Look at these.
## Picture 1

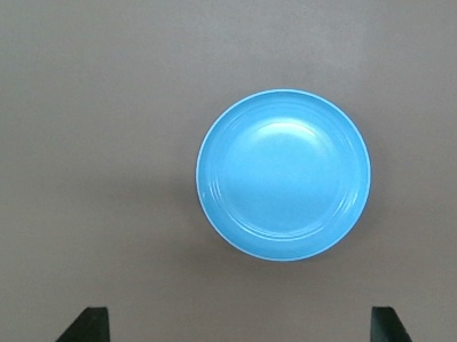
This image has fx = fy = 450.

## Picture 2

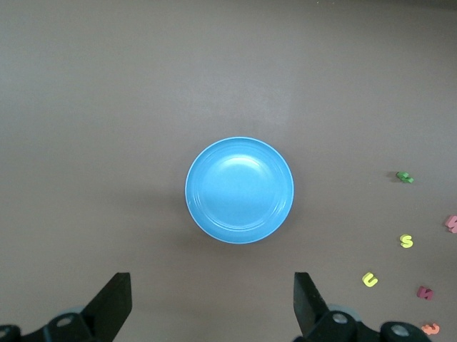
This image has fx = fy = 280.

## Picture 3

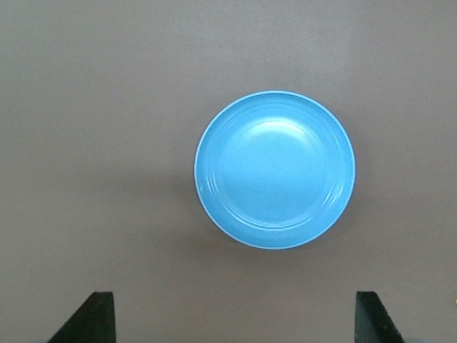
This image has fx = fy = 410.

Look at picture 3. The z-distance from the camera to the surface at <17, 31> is 51.7 cm.
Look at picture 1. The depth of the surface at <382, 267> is 53.0 cm.
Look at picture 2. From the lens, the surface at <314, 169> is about 52.3 cm away.
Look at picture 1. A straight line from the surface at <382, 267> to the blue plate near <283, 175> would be 16.8 cm long.
